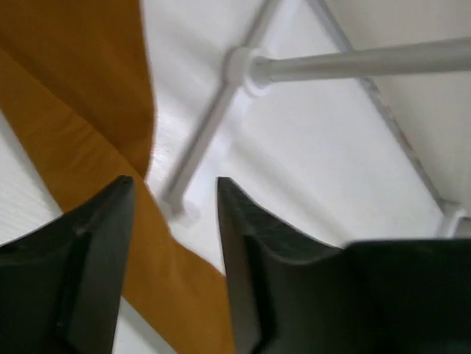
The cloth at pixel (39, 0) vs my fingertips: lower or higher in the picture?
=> Higher.
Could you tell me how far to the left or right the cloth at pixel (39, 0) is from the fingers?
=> Left by 113 millimeters.
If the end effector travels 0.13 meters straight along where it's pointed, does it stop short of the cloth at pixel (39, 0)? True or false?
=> True.
